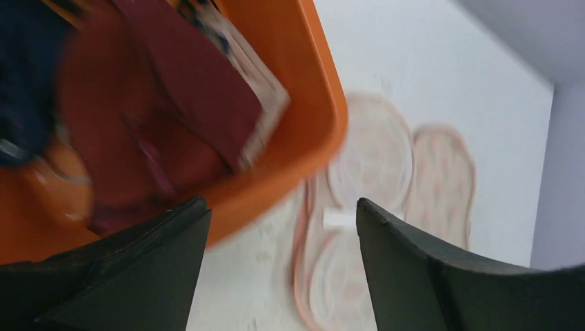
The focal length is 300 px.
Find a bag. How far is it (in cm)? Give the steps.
Location: (161, 107)
Opposite edges: (67, 126), (243, 80)
Span in the image = √((243 − 67)² + (126 − 80)²) = 182 px
Actual span ≈ 12.8 cm
Depth = focal length × actual span / span in the image = 300 × 12.8 / 182 = 21.1 cm
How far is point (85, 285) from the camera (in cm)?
6.1
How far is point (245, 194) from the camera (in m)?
0.22
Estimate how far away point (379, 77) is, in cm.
42.7
